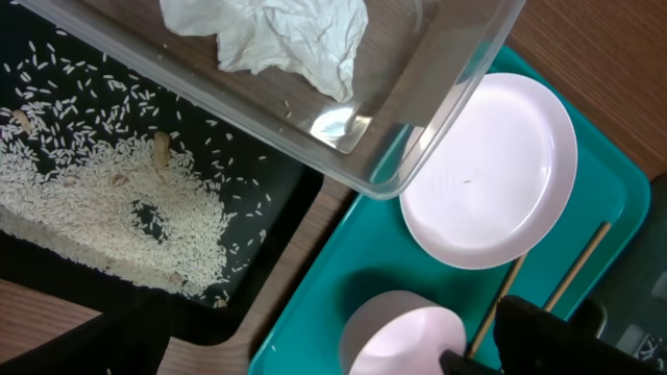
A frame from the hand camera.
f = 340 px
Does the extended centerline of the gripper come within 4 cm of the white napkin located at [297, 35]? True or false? False
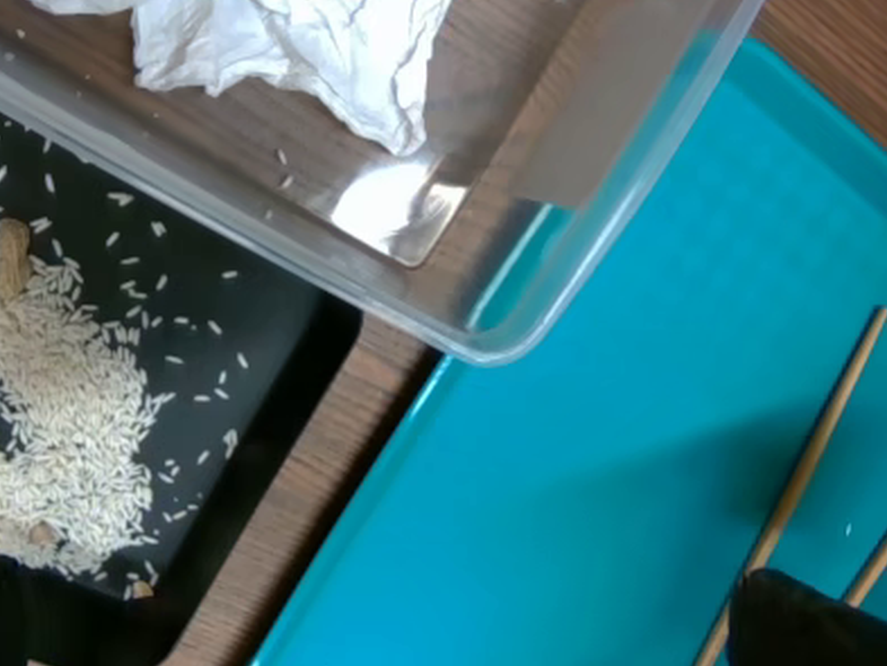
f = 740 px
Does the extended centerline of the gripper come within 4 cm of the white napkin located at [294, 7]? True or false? False
